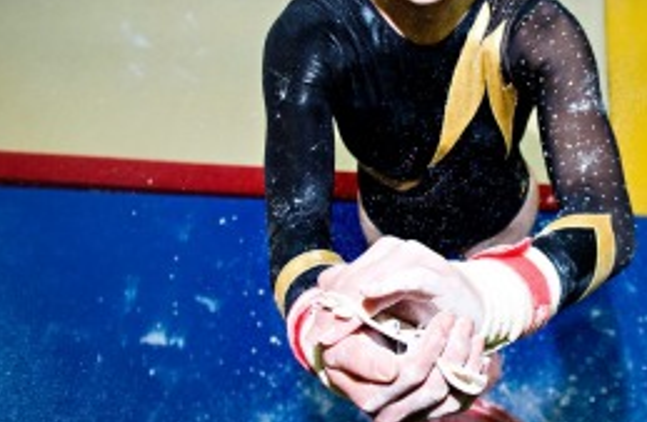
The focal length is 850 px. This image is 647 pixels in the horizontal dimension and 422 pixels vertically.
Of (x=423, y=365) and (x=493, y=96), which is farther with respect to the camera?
(x=493, y=96)

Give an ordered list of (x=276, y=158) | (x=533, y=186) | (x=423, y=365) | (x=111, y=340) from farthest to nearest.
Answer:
(x=111, y=340) → (x=533, y=186) → (x=276, y=158) → (x=423, y=365)

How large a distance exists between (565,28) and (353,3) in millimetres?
354

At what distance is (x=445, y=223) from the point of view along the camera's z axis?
5.47ft

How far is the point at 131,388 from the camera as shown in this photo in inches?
82.5

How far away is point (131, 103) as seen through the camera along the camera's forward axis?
8.60 feet

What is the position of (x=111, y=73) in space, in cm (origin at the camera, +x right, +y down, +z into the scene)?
(-65, -43, 271)

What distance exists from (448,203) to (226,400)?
772mm

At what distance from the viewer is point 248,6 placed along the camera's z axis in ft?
9.24

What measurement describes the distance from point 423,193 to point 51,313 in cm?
111

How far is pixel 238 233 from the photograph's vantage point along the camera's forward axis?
2.29 m

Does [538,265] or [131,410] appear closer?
[538,265]

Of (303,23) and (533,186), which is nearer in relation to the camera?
(303,23)

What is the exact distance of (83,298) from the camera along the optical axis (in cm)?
225

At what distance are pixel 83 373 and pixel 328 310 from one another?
1.19m

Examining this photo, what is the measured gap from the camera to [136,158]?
249cm

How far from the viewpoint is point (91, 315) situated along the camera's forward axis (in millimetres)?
2215

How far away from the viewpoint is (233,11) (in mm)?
2809

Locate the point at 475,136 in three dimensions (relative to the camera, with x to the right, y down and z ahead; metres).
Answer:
(0.27, -0.13, 1.48)

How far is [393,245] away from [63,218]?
1.54 metres

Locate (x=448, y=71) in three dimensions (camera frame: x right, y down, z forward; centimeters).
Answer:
(21, -24, 139)

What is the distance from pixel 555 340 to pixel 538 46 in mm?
898

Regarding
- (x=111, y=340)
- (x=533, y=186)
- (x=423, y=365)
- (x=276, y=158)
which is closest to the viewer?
(x=423, y=365)
